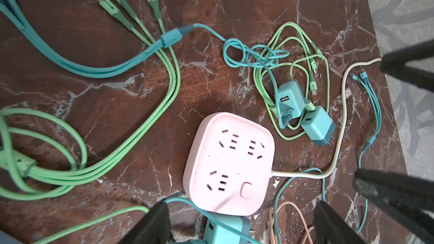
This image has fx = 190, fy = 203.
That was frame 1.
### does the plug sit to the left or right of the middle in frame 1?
right

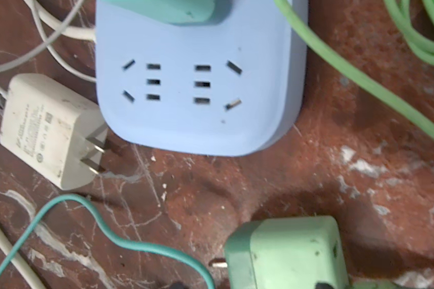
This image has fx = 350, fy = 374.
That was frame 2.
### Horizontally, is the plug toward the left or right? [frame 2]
left

